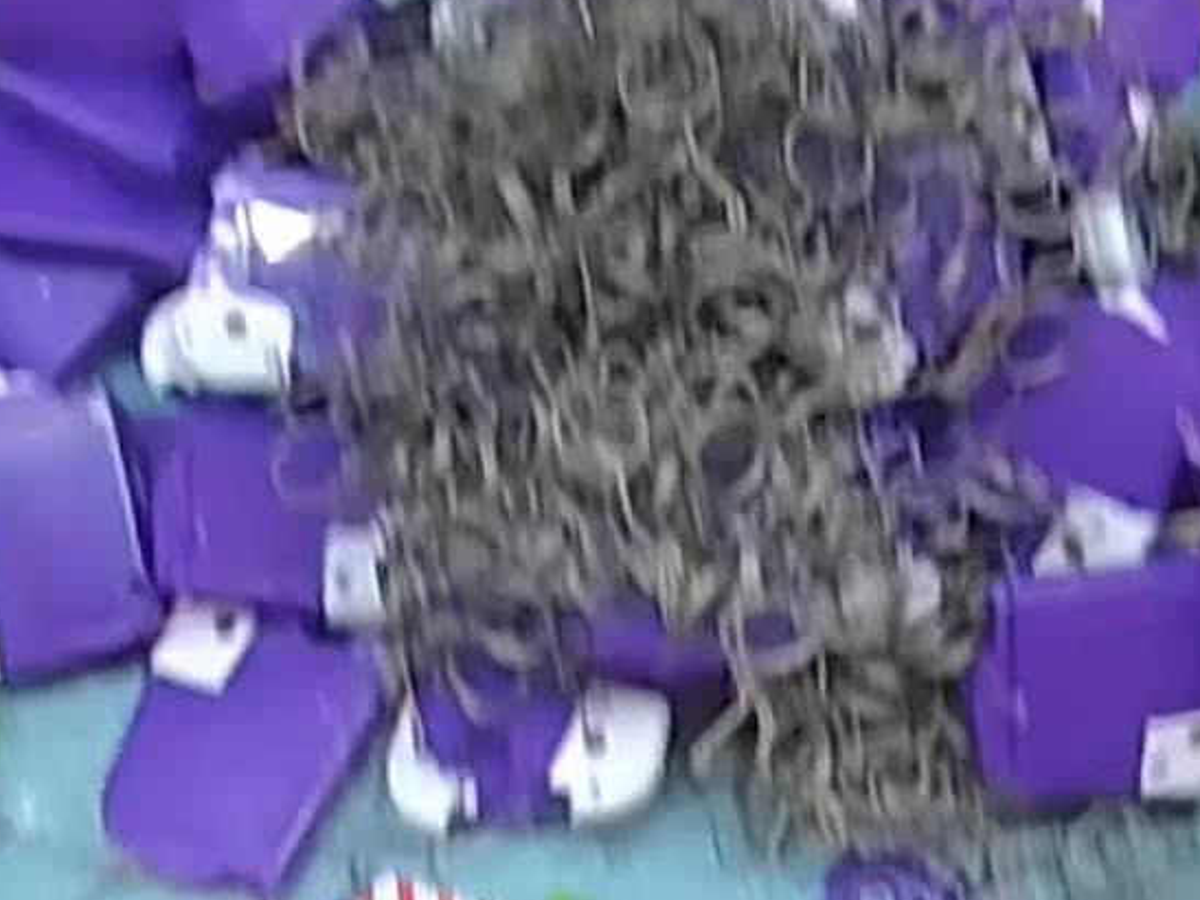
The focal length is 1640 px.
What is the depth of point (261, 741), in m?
0.350
